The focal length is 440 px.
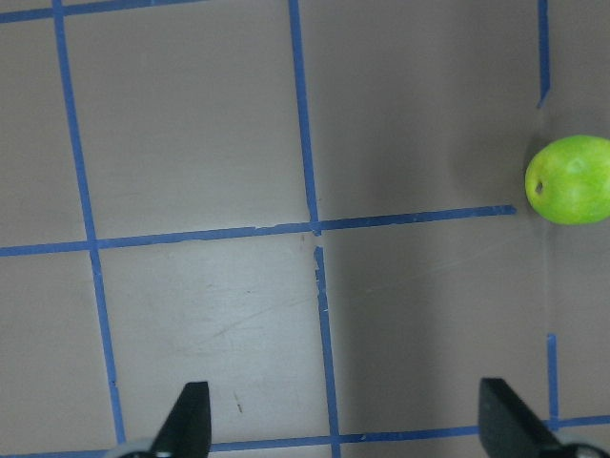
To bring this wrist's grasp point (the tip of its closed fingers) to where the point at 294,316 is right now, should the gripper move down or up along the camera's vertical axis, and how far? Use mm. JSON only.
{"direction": "down", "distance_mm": 34}

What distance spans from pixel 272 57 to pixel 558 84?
0.287 m

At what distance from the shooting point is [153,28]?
445 millimetres

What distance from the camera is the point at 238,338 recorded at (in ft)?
1.576

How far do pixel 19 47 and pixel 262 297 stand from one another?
35.9 cm

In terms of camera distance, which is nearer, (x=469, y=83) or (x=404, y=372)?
(x=469, y=83)

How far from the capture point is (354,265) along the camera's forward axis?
0.467 m

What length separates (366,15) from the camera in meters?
0.437

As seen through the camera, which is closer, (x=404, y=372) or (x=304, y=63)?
(x=304, y=63)

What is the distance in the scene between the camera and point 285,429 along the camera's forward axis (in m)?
0.491

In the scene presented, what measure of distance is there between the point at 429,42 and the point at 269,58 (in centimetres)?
16.0

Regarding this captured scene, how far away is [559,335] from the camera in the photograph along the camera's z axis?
46.8cm

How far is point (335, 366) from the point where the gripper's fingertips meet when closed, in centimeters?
33.3

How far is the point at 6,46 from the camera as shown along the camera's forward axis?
0.451 m

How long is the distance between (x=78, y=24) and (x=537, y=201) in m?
0.484

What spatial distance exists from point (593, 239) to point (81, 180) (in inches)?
21.16

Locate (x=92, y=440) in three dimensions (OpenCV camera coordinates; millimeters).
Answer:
(-243, 237, 499)

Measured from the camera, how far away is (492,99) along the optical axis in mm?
442

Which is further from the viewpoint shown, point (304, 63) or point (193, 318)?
point (193, 318)

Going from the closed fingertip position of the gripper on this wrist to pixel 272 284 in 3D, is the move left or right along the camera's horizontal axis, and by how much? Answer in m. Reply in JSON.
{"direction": "left", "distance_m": 0.050}

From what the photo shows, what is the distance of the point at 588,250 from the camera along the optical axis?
0.457 m

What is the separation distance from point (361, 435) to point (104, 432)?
0.289 m

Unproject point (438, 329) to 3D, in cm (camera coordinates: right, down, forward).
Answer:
(14.0, 10.5, 47.2)

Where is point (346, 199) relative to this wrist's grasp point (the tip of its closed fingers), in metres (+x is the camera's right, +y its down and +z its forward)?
(0.028, -0.090, 0.299)

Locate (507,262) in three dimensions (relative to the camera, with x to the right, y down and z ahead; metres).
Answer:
(0.209, 0.033, 0.461)
